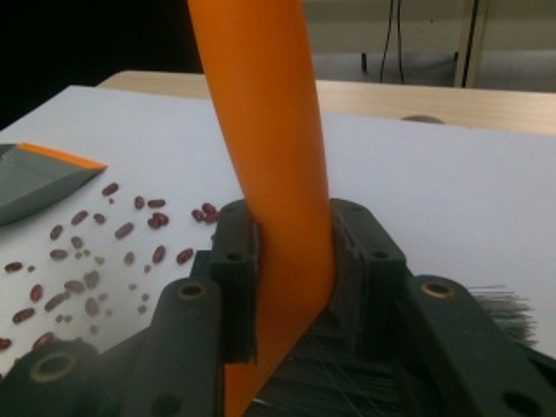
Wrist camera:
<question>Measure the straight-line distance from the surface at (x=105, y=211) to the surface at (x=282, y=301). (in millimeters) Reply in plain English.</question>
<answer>The vector from the surface at (x=105, y=211) to the surface at (x=282, y=301) has a length of 299mm.</answer>
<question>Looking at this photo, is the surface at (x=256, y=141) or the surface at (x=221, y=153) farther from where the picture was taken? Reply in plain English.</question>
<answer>Between the surface at (x=256, y=141) and the surface at (x=221, y=153), the one lying at greater depth is the surface at (x=221, y=153).</answer>
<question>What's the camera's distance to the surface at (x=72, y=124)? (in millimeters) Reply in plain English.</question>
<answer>Measured from the camera, the surface at (x=72, y=124) is 497mm away.</answer>
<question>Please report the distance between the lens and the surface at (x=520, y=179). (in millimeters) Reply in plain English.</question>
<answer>The picture puts the surface at (x=520, y=179) at a depth of 275mm.</answer>
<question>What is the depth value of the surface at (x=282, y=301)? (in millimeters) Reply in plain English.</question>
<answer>The scene depth at the surface at (x=282, y=301) is 90mm.</answer>
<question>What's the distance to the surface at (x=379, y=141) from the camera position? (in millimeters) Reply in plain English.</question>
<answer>The camera's distance to the surface at (x=379, y=141) comes out to 337mm.</answer>
